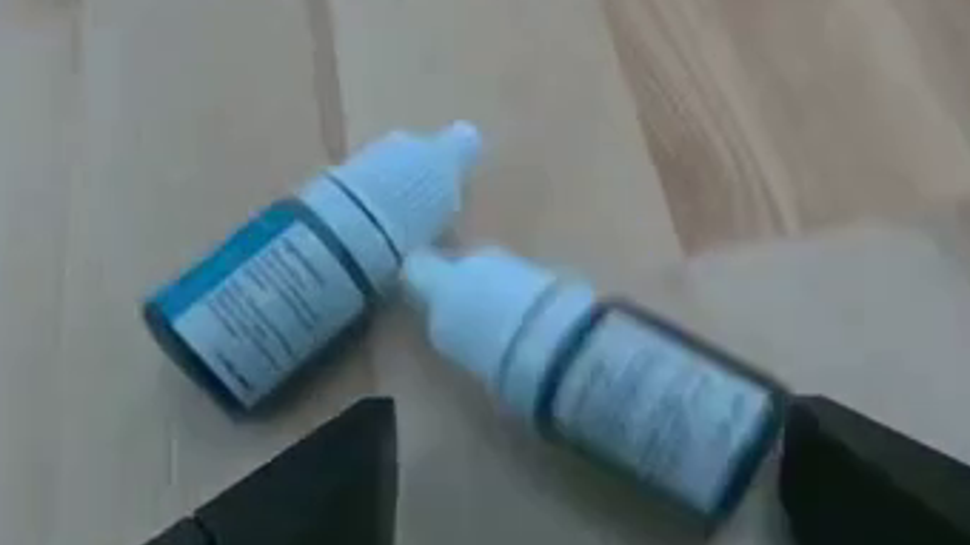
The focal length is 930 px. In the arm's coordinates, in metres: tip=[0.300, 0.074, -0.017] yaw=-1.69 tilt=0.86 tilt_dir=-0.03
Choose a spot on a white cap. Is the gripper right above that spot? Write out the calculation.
White cap: at (406, 169)
Where the gripper would land: (594, 430)
Offset right in the picture: about -0.022 m
Offset up in the picture: about 0.034 m
Picture right, in the arm's axes = (cos(yaw), sin(yaw)) = (cos(-1.69), sin(-1.69)) = (-0.119, -0.993)
Picture up, in the arm's axes = (-sin(yaw), cos(yaw)) = (0.993, -0.119)
Move = offset right * picture right + offset up * picture up = -0.022 * (-0.119, -0.993) + 0.034 * (0.993, -0.119) = (0.036, 0.018) m
Goal = tip + move = (0.300, 0.074) + (0.036, 0.018) = (0.336, 0.092) m
Distance to move = sqrt(0.036^2 + 0.018^2) = 0.040 m
Lined up (within 0.02 m)? 0.040 >= 0.02, so no
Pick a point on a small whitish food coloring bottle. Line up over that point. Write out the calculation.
Small whitish food coloring bottle: at (275, 298)
Where the gripper would land: (594, 430)
Offset right in the picture: about -0.037 m
Offset up in the picture: about 0.014 m
Picture right, in the arm's axes = (cos(yaw), sin(yaw)) = (cos(-1.69), sin(-1.69)) = (-0.119, -0.993)
Picture up, in the arm's axes = (-sin(yaw), cos(yaw)) = (0.993, -0.119)
Move = offset right * picture right + offset up * picture up = -0.037 * (-0.119, -0.993) + 0.014 * (0.993, -0.119) = (0.018, 0.035) m
Goal = tip + move = (0.300, 0.074) + (0.018, 0.035) = (0.318, 0.109) m
Distance to move = sqrt(0.018^2 + 0.035^2) = 0.039 m
Lined up to begin with (within 0.02 m)? 0.039 >= 0.02, so no
